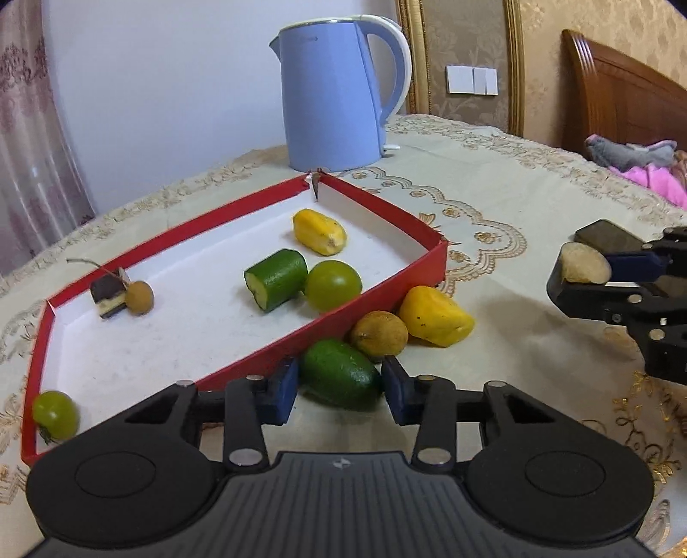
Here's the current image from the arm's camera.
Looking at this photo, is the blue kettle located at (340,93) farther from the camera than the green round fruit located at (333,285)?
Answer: Yes
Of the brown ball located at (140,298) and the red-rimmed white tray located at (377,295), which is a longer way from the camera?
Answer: It's the brown ball.
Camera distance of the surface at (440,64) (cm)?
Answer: 74.4 cm from the camera.
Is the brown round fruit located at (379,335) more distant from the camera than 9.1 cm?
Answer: Yes
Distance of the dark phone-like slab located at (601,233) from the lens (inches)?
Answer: I'd estimate 9.6 in.
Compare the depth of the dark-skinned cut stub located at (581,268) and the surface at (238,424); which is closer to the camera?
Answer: The surface at (238,424), it seems.
